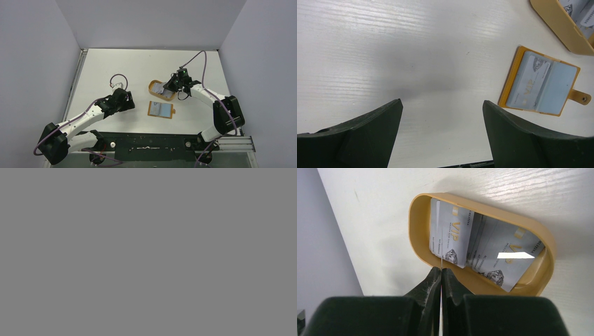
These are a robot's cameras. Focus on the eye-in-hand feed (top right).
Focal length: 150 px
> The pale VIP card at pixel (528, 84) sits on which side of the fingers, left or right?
right
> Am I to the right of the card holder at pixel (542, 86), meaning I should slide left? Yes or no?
No
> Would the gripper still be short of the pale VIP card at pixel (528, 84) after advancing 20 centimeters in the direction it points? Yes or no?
No
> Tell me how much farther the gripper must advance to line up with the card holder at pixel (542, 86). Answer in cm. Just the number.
8.7
